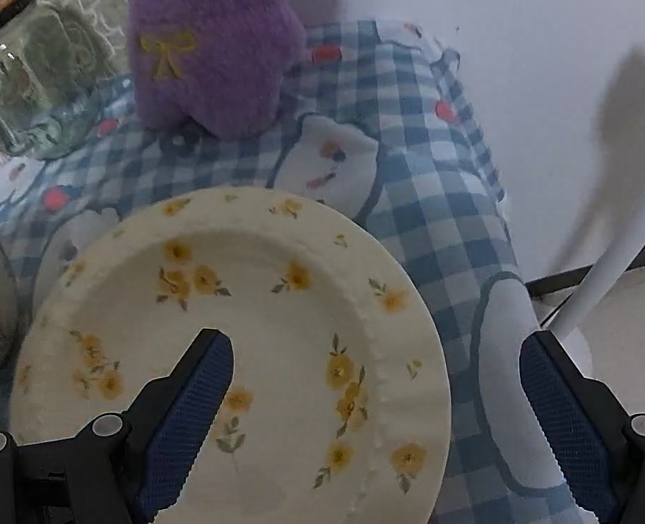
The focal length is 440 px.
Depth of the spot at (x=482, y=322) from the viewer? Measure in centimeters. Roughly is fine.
Maybe 18 cm.

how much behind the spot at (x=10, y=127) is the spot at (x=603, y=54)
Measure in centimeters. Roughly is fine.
It's 10 cm farther away.

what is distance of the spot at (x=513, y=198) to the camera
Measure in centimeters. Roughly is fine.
Estimated at 58 cm.

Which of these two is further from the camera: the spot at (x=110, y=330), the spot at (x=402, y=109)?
The spot at (x=402, y=109) is the farther one.

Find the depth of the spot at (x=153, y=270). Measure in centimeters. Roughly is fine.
Somewhere near 21 cm.

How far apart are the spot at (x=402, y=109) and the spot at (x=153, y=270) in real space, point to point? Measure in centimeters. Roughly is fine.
Best guess: 18 cm.

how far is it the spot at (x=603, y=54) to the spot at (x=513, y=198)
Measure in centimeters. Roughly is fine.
Estimated: 26 cm.

